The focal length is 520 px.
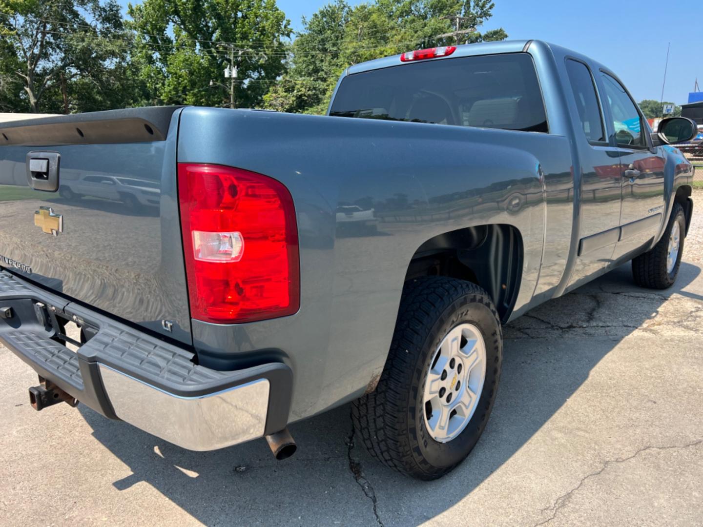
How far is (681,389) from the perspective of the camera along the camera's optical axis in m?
3.10

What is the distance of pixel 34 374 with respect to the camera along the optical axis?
3289mm

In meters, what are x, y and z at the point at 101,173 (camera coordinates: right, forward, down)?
(-0.81, 1.69, -0.29)

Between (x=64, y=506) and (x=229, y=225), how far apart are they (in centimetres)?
150

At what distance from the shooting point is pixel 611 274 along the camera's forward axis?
19.1 ft

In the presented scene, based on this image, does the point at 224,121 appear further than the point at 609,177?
No

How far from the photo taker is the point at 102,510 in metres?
2.07

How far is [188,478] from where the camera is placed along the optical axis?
89.6 inches

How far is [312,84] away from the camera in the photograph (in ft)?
116

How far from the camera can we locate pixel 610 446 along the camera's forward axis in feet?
8.24

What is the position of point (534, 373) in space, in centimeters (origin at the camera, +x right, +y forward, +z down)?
(116, 330, 70)

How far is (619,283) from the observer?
5469mm

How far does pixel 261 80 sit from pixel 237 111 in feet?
151

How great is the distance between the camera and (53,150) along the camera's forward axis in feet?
6.24

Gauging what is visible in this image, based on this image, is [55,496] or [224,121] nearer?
[224,121]

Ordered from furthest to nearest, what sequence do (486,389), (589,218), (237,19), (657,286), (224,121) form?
(237,19), (657,286), (589,218), (486,389), (224,121)

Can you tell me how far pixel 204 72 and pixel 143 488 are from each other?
146 feet

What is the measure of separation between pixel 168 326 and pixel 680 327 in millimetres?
4098

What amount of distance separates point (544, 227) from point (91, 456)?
2.43 m

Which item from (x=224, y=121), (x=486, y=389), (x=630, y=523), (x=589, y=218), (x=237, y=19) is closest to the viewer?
(x=224, y=121)

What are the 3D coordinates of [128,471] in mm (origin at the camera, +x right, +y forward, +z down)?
(-996, 2328, 927)

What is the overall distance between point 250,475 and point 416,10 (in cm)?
7291

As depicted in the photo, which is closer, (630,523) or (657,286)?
(630,523)
